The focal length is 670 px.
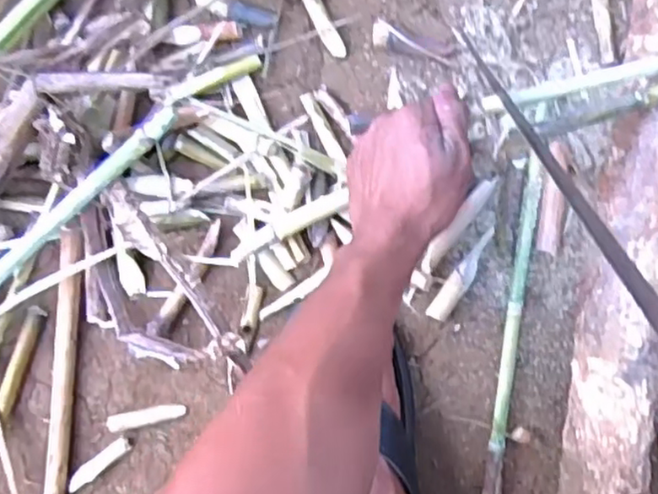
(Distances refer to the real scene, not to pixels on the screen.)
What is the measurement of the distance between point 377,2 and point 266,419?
0.381 meters

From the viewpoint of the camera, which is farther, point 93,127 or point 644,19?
point 93,127

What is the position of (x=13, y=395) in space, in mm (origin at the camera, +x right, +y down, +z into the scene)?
(-279, 133, 609)

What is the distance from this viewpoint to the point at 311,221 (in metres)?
0.534

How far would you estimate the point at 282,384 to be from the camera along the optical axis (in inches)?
12.05

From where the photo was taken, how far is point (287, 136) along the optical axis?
1.774 ft

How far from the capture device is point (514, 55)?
52.3cm

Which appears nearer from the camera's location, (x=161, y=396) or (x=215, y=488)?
(x=215, y=488)

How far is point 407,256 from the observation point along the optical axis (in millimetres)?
401

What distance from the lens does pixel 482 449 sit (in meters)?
0.521

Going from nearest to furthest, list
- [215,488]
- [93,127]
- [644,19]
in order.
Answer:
[215,488], [644,19], [93,127]

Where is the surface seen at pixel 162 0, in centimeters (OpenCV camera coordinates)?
(-13.9, -20.6, 57.8)

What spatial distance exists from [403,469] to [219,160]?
0.945ft

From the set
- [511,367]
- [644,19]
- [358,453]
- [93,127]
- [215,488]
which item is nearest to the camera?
[215,488]

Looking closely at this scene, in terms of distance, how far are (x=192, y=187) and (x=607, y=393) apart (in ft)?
1.177

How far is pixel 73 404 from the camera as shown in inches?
23.50

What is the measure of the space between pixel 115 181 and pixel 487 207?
0.982 feet

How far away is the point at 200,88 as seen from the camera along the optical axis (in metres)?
0.557

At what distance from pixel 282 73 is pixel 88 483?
392mm

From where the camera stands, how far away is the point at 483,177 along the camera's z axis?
51.6cm

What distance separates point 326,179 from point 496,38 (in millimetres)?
175

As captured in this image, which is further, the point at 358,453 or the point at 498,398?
the point at 498,398

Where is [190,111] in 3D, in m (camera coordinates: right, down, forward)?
(-0.108, -0.106, 0.538)
